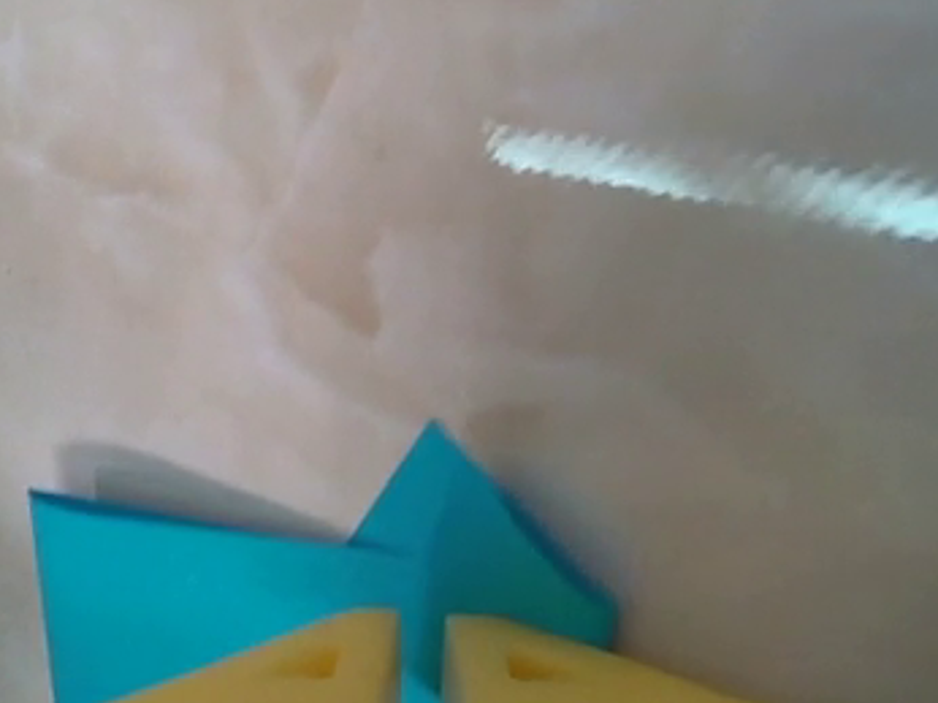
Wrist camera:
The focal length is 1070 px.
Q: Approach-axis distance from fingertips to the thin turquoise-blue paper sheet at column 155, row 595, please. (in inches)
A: Roughly 0.8 in.
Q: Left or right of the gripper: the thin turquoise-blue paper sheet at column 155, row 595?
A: Left!
